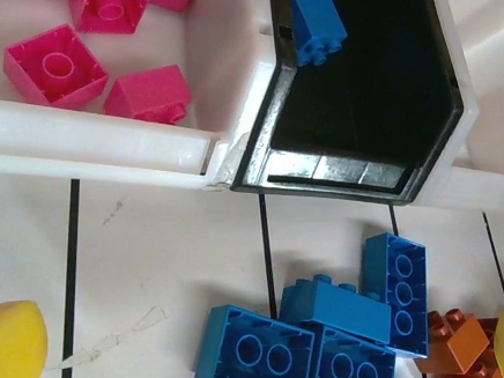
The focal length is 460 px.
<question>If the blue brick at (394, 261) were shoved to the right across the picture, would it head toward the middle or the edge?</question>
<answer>the edge</answer>
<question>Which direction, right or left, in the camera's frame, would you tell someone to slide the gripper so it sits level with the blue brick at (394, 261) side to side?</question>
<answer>right</answer>
